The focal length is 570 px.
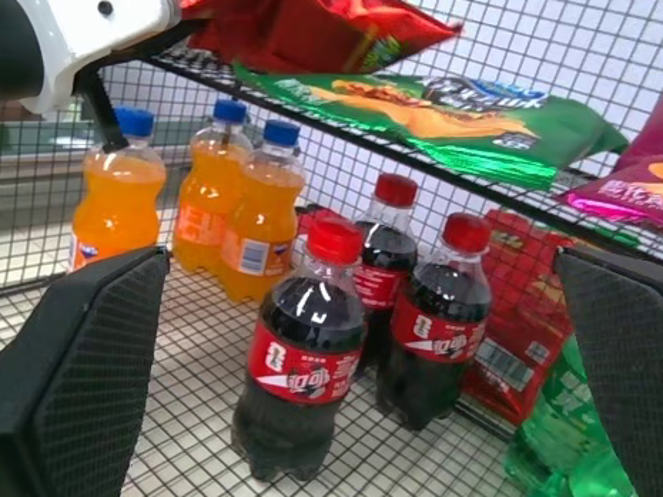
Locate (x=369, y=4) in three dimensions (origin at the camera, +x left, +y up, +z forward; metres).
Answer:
(-0.021, 0.130, 0.298)

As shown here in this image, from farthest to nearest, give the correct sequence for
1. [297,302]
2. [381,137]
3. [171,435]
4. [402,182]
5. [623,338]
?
[402,182] > [171,435] > [297,302] > [381,137] > [623,338]

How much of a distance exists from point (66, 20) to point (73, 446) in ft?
0.593

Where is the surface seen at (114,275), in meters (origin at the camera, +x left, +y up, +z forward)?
(0.031, -0.004, 0.079)

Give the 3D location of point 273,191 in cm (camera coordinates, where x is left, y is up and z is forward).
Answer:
(4.7, 4.6, 45.3)

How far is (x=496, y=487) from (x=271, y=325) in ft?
0.659

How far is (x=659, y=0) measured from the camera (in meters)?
0.564

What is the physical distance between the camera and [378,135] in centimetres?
22.7

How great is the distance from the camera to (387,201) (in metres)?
0.400

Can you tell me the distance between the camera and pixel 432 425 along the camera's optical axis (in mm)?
421

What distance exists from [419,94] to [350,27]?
2.02 inches

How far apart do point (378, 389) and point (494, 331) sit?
0.381 ft

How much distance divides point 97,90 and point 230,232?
240 millimetres

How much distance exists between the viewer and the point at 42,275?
0.448m

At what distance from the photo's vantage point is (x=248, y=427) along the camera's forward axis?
0.323 metres

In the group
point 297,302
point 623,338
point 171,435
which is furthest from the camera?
point 171,435

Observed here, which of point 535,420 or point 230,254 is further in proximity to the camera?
point 230,254

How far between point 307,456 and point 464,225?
0.555ft

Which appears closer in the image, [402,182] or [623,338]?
[623,338]

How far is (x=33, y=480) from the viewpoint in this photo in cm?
5.9

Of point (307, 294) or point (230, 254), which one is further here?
point (230, 254)

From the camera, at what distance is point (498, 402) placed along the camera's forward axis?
1.488 ft

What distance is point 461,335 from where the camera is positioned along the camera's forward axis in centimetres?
36.5
